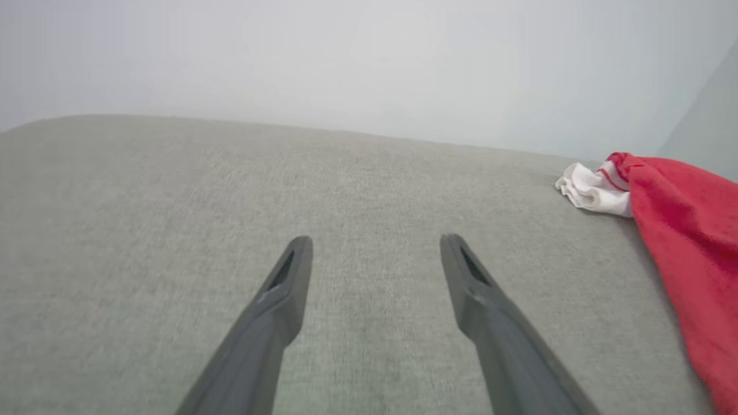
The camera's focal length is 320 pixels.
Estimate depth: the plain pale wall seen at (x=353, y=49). about 45.6 cm
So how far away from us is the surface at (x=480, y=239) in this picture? about 23.2 cm
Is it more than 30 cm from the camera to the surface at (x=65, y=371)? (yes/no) no
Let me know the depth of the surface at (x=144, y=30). about 41.5 cm
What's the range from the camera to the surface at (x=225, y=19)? about 41.6 cm
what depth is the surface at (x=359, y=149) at about 32.9 cm
